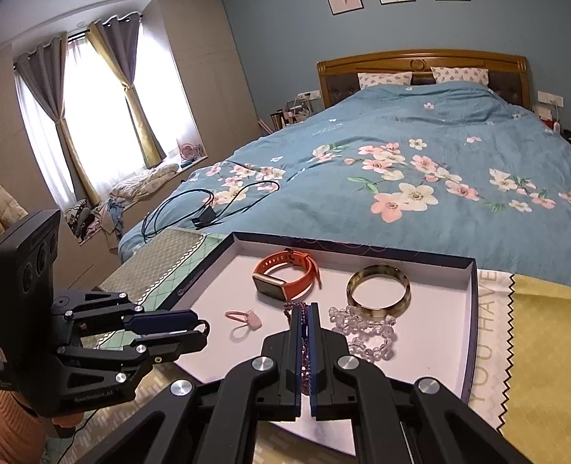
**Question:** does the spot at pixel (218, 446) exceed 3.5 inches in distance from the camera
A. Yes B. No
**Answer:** B. No

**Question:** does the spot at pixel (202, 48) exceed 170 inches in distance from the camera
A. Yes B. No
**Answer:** B. No

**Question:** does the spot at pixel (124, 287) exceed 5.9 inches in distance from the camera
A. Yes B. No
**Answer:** A. Yes

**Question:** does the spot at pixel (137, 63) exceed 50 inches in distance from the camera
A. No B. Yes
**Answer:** B. Yes

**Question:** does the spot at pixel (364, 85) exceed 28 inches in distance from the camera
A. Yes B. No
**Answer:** A. Yes

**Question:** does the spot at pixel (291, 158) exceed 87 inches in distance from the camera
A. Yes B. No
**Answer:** B. No

